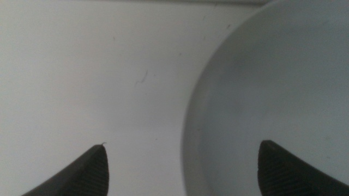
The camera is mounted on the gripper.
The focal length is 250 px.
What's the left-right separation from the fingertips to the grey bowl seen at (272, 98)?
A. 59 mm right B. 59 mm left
A.
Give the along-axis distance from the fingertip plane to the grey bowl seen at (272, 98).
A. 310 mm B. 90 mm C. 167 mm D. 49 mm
D.
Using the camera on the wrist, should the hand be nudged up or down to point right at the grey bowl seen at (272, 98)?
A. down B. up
B.
